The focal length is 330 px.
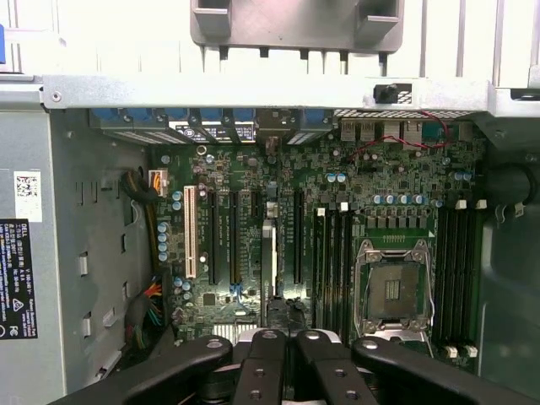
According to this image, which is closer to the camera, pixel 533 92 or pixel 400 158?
pixel 533 92

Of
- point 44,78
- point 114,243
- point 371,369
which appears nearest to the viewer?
point 371,369

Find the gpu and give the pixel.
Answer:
(268, 271)

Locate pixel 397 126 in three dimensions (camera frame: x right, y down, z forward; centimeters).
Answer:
(11.3, -7.0, 29.0)

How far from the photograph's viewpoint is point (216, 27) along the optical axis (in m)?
0.305

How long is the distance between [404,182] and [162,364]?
0.291 metres

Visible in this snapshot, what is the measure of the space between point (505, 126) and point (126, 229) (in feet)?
0.993

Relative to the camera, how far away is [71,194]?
186mm

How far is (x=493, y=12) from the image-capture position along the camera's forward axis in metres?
0.333

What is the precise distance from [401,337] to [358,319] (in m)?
0.044

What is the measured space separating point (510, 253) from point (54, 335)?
0.358 m

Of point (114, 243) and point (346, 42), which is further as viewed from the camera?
point (346, 42)

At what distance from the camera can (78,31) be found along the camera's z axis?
0.322m

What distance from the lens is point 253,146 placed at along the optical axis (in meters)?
0.315

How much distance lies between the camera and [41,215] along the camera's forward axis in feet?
0.558

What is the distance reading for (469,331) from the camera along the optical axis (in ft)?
1.107

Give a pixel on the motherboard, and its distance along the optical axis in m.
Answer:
(253, 176), 0.317 m

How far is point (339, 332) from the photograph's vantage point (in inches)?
13.05

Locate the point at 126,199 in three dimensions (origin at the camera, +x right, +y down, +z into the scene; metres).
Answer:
(-0.114, -0.005, 0.264)
